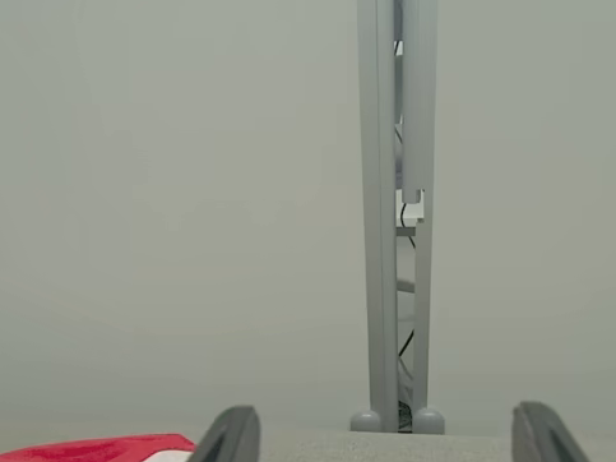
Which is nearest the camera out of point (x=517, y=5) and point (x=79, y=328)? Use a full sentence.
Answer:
Between point (x=517, y=5) and point (x=79, y=328), the one closer to the camera is point (x=517, y=5).
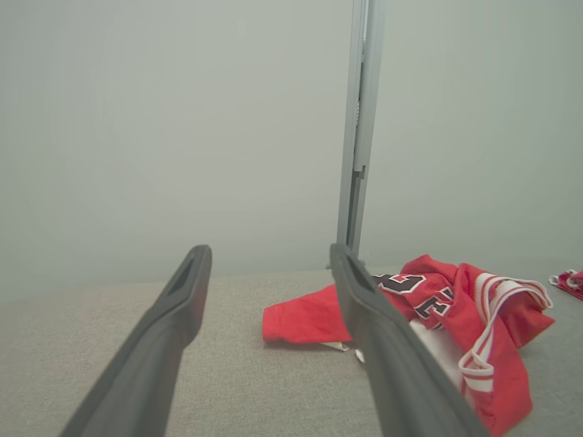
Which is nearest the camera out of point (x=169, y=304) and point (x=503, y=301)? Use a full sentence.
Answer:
Between point (x=169, y=304) and point (x=503, y=301), the one closer to the camera is point (x=169, y=304).
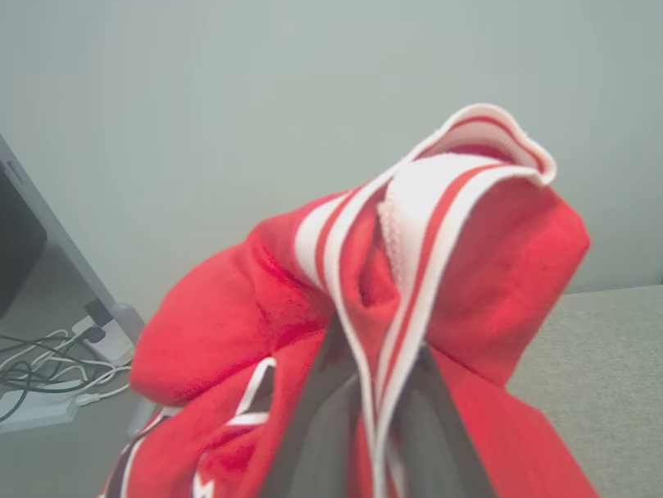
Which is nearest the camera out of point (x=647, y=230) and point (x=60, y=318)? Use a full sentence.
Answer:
Between point (x=647, y=230) and point (x=60, y=318), the one closer to the camera is point (x=647, y=230).
